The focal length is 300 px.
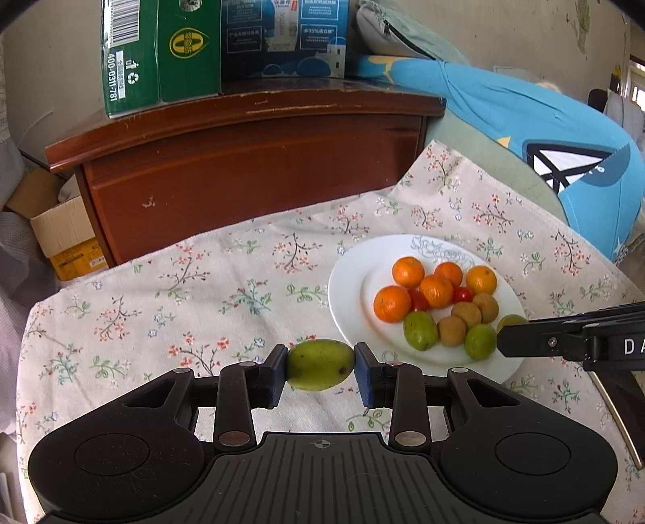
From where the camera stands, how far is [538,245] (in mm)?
298

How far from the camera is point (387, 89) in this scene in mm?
329

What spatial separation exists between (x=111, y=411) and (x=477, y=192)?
1.366 ft

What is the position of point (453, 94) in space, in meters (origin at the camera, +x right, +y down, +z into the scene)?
(0.182, -0.259, 0.335)

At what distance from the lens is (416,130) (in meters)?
0.385

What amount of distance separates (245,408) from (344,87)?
0.351m

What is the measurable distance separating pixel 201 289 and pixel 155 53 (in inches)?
9.21

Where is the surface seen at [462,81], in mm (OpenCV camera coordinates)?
(191, -271, 316)

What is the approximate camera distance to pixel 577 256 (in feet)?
0.831

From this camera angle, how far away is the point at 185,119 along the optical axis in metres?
0.229

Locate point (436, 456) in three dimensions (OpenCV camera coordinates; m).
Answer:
(0.025, 0.039, 0.055)

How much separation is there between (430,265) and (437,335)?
0.388ft

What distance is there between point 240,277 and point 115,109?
8.43 inches

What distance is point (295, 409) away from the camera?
201mm

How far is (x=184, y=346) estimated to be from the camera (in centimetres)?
23.4

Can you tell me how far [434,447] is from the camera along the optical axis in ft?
0.191

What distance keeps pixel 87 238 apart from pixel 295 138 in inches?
13.64

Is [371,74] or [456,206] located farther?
[371,74]

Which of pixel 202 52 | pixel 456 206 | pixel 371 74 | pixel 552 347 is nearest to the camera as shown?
pixel 552 347

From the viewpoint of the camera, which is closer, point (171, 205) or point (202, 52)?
point (202, 52)

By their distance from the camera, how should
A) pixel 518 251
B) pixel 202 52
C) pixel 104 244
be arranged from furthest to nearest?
pixel 518 251
pixel 104 244
pixel 202 52

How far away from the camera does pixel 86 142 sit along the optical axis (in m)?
0.188
